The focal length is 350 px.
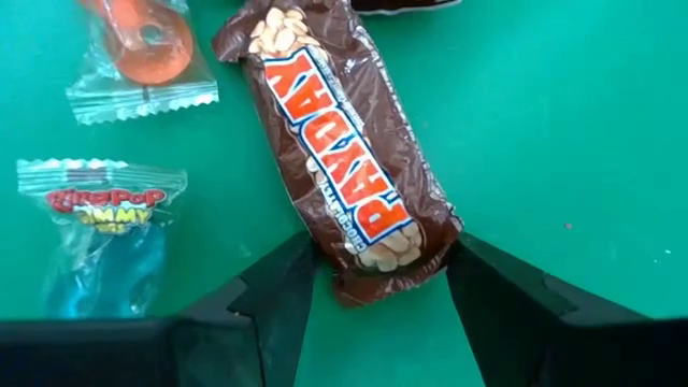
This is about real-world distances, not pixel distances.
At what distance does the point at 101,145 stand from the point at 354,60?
75mm

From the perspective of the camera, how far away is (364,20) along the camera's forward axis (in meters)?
0.112

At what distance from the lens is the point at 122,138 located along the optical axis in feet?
0.327

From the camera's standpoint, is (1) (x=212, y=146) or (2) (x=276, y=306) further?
(1) (x=212, y=146)

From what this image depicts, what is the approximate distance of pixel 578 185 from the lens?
0.389 feet

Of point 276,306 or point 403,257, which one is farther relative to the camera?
point 403,257

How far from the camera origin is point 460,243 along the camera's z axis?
3.71 inches

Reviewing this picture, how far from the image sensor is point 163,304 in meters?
0.099

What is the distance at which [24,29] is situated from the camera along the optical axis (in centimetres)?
9.8

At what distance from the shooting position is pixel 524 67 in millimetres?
119

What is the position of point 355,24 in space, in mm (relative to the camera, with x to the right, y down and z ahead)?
(3, -45, 94)

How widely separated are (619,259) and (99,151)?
16.9cm

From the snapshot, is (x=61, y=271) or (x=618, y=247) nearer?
(x=61, y=271)

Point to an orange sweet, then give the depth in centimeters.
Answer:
(145, 54), 9.9 centimeters

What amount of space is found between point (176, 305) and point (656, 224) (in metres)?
0.160

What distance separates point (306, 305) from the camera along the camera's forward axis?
0.094 metres

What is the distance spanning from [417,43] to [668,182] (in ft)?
0.334

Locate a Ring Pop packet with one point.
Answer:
[98, 237]

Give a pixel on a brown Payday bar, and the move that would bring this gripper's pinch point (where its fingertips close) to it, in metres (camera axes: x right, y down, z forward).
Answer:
(342, 161), offset (-0.011, -0.027, -0.019)

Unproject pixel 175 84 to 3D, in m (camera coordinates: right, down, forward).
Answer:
(-0.049, -0.032, 0.102)
